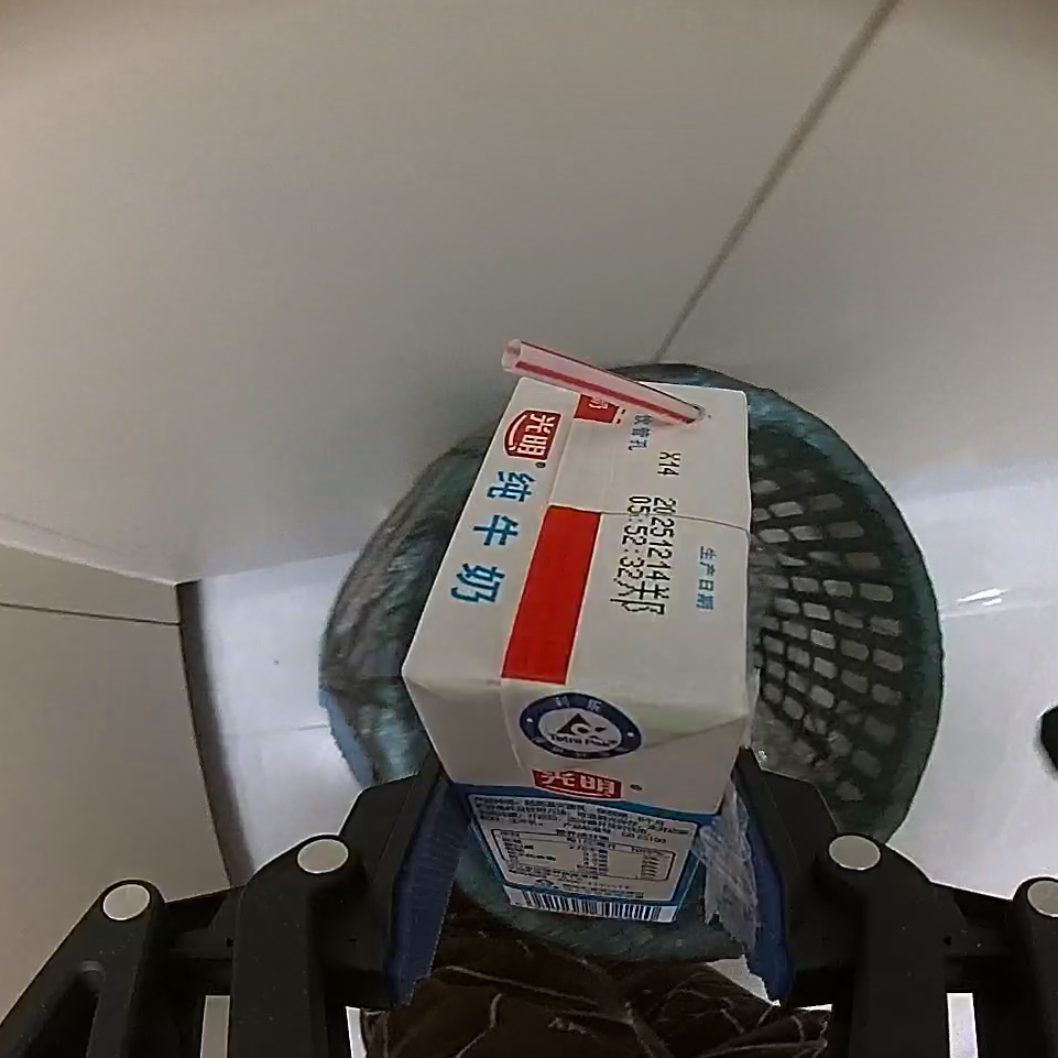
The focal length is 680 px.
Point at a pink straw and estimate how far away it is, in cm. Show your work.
Position in the image: (526, 360)
Opposite edges: (503, 351), (701, 417)
Span in pixels = sqrt((701 - 503)^2 + (417 - 351)^2) = 209 px
Real span: about 3.2 cm
Distance from the camera = focal length * real span / span in pixels = 680 * 3.2 / 209 = 10.4 cm
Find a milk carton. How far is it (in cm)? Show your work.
Position in the image: (576, 678)
Opposite edges: (413, 641), (746, 658)
Span in pixels = sqrt((746 - 413)^2 + (658 - 641)^2) = 333 px
Real span: about 3.9 cm
Distance from the camera = focal length * real span / span in pixels = 680 * 3.9 / 333 = 8.0 cm
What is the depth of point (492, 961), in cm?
38.4
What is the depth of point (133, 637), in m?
0.529
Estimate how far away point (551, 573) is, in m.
0.086
